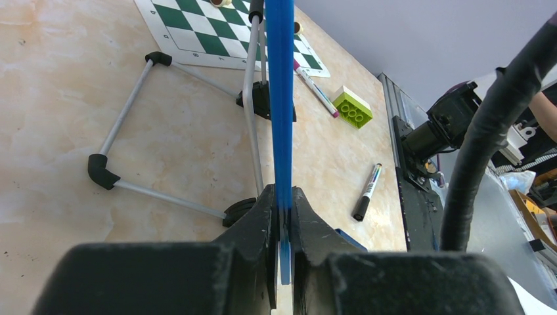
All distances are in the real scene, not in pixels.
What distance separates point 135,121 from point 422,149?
48.1 centimetres

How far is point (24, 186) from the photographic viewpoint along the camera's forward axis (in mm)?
161

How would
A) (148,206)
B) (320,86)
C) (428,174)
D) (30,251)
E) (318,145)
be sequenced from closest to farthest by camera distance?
1. (30,251)
2. (148,206)
3. (318,145)
4. (320,86)
5. (428,174)

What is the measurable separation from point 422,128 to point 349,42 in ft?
1.123

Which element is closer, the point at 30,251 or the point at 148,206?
the point at 30,251

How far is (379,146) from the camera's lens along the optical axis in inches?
19.86

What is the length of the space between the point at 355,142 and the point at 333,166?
99mm

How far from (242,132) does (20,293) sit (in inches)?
8.13

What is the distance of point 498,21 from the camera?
0.657m

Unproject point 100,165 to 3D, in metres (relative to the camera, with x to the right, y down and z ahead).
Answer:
(-0.123, 0.006, 0.189)

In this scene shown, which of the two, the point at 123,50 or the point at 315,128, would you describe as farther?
the point at 315,128

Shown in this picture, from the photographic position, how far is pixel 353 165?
40.8 cm

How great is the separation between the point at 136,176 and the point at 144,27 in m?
0.181

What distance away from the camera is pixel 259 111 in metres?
0.329

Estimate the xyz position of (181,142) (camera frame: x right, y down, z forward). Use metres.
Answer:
(-0.088, -0.013, 0.245)

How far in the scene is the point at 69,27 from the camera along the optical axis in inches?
9.45

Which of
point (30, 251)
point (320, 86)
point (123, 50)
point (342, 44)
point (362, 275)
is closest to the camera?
point (362, 275)

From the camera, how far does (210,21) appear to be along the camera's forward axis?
38.5cm

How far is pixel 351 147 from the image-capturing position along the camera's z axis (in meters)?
0.434

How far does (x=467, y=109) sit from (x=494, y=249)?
1.005 feet

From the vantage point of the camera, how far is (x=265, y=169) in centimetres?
29.2

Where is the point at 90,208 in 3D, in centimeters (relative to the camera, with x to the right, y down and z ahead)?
(-12.0, 3.2, 17.5)

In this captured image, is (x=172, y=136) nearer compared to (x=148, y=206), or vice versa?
(x=148, y=206)
